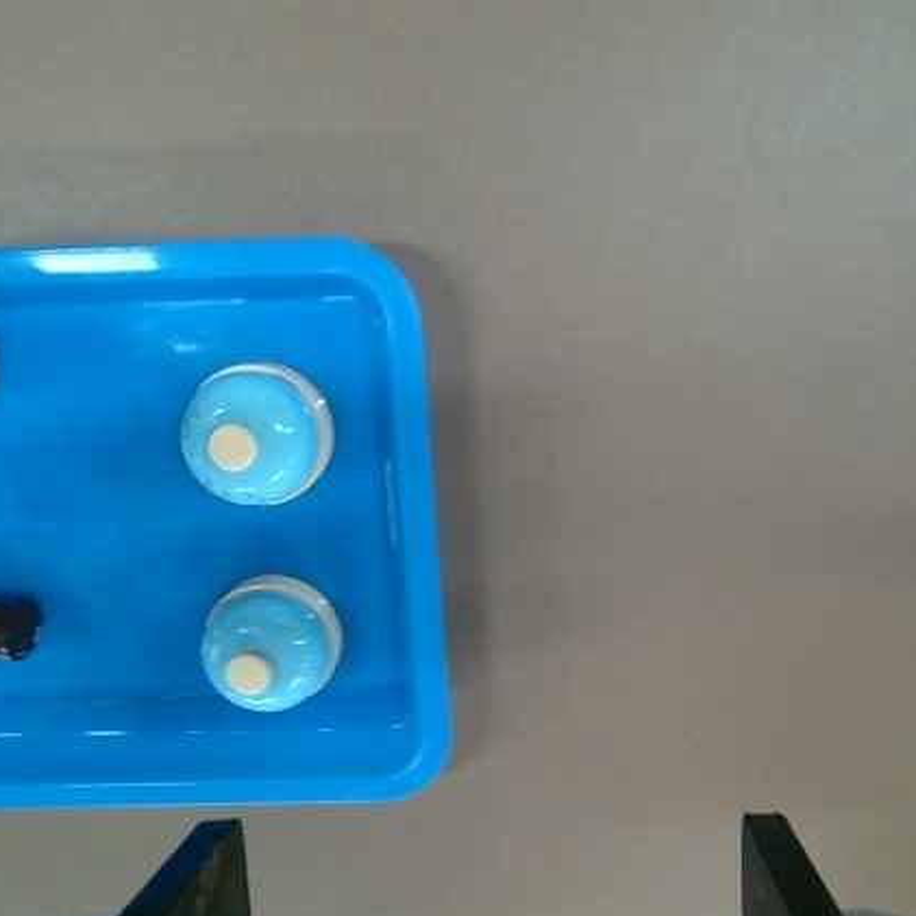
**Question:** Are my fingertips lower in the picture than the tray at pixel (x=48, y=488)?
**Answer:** yes

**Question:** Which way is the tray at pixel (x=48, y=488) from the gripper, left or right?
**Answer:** left

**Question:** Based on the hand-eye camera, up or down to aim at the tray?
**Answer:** up

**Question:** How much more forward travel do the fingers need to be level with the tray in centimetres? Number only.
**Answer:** 24.3

